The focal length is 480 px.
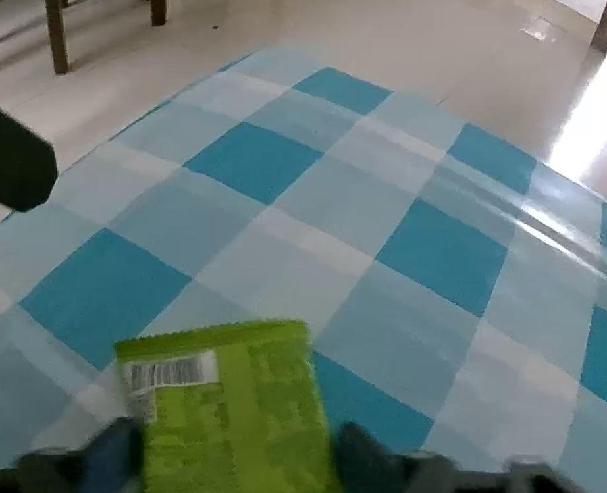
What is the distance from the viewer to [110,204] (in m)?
0.228

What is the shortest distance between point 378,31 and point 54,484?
4.572 feet

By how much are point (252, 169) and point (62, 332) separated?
0.129m

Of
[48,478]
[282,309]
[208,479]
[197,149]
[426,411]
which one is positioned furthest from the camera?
[197,149]

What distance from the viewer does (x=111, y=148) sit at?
0.261m

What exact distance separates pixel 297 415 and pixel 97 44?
43.76 inches

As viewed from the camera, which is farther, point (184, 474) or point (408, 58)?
point (408, 58)

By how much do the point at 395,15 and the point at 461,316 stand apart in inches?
57.30

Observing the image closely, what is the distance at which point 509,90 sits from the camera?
1.191 m

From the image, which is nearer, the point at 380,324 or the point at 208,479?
the point at 208,479

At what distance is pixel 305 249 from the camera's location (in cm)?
22.1

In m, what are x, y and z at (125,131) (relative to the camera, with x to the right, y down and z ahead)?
(-0.104, -0.072, 0.274)

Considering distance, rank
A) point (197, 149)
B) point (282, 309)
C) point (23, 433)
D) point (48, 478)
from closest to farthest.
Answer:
point (48, 478), point (23, 433), point (282, 309), point (197, 149)

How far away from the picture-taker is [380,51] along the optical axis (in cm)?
116.9

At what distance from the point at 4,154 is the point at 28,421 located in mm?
107

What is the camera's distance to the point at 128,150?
260 mm

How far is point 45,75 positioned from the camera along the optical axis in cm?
87.8

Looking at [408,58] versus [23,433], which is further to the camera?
[408,58]

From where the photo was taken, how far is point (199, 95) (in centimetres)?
30.8

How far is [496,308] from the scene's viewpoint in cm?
21.4

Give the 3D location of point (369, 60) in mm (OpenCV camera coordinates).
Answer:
(164, -445, 1106)

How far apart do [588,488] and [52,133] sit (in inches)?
33.31

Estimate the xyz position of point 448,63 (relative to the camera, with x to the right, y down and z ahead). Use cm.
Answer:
(39.5, -49.8, 121.4)
